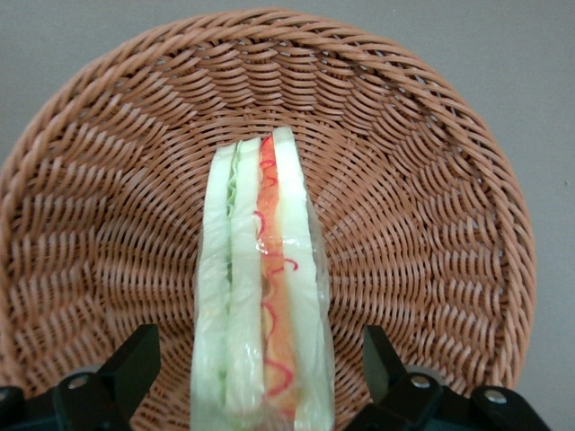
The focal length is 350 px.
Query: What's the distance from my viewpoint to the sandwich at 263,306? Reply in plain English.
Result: The distance between the lens and the sandwich at 263,306 is 13.0 cm.
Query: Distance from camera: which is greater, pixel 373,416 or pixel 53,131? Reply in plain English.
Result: Of pixel 373,416 and pixel 53,131, the more remote from the camera is pixel 53,131.
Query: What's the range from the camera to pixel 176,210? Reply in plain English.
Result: From where the picture was taken, pixel 176,210 is about 22.1 cm away.
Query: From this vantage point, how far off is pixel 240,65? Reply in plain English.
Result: In camera coordinates, pixel 240,65 has a depth of 18.7 cm.
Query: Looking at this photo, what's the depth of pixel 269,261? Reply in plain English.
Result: Looking through the camera, pixel 269,261 is about 13.8 cm away.
